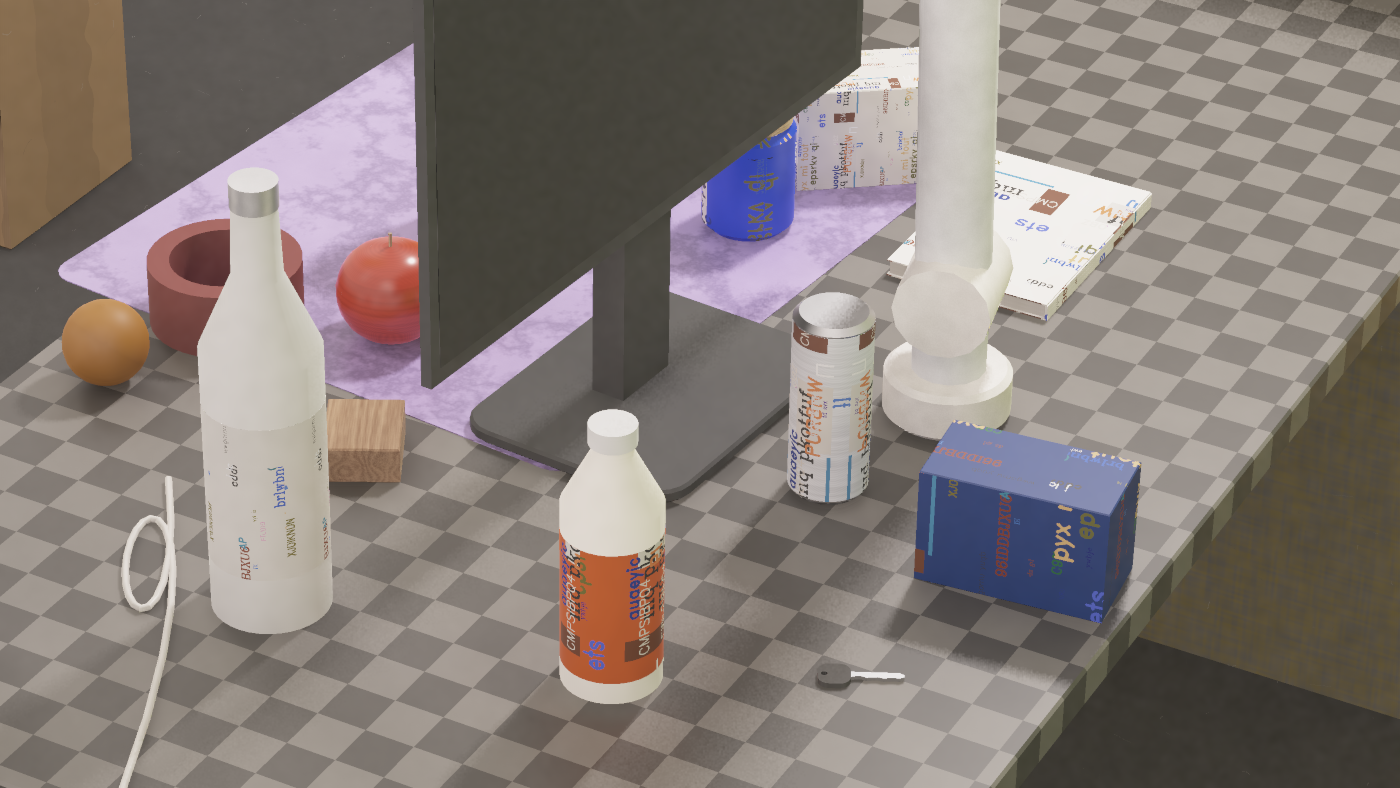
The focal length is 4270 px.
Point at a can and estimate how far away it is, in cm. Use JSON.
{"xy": [830, 398], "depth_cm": 272.3}
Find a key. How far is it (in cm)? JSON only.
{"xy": [844, 676], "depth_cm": 260.8}
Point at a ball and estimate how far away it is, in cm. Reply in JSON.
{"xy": [105, 342], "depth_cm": 284.1}
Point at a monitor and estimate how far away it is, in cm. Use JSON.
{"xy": [595, 184], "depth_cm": 271.0}
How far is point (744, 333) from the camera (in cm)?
292.8
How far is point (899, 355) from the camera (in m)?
2.86
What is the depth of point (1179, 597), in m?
3.79
